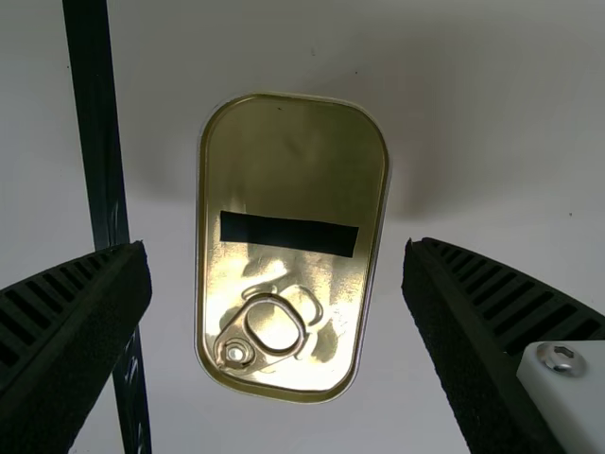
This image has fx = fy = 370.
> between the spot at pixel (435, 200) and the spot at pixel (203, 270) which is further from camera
The spot at pixel (435, 200)
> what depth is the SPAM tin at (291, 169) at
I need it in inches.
4.4 inches
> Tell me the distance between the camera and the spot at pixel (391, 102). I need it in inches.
5.8 inches
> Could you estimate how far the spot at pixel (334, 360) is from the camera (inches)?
5.0 inches
